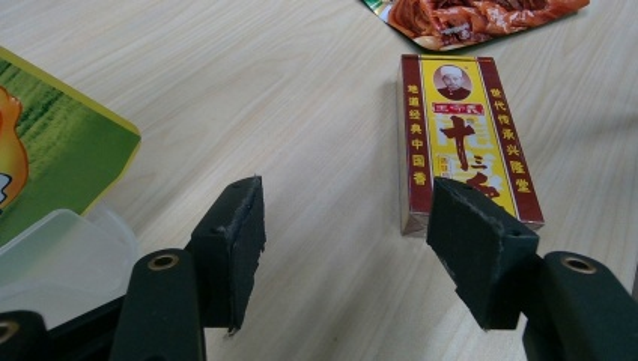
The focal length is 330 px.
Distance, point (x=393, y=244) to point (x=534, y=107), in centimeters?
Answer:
14.2 cm.
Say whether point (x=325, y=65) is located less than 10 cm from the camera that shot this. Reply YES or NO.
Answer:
NO.
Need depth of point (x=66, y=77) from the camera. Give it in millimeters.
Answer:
251 mm.
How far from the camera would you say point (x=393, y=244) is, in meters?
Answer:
0.165 m.
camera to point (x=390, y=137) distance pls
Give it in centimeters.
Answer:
20.4 cm.
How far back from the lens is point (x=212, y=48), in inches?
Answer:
10.4 in.
